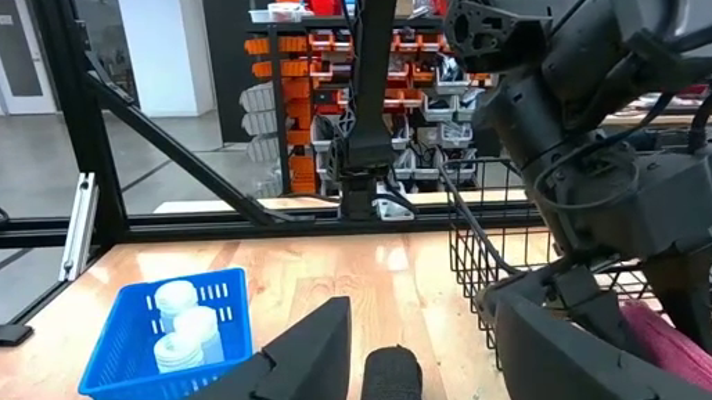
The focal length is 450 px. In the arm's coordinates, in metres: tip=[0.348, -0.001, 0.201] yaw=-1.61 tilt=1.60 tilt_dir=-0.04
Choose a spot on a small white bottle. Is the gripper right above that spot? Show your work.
Small white bottle: pixel (175, 295)
Spot straight below the gripper: below the picture
Error right in the picture ~ -0.196 m
Error up in the picture ~ 0.259 m
Picture right, in the arm's axes = (cos(yaw), sin(yaw)) = (cos(-1.61), sin(-1.61)) = (-0.039, -0.999)
Picture up, in the arm's axes = (-sin(yaw), cos(yaw)) = (0.999, -0.039)
Move = error right * picture right + error up * picture up = -0.196 * (-0.039, -0.999) + 0.259 * (0.999, -0.039) = (0.266, 0.186) m
Goal = tip + move = (0.348, -0.001) + (0.266, 0.186) = (0.614, 0.185) m
Length of the move = sqrt(0.266**2 + 0.186**2) = 0.325 m
Lined up (within 0.02 m)? 0.325 >= 0.02, so no
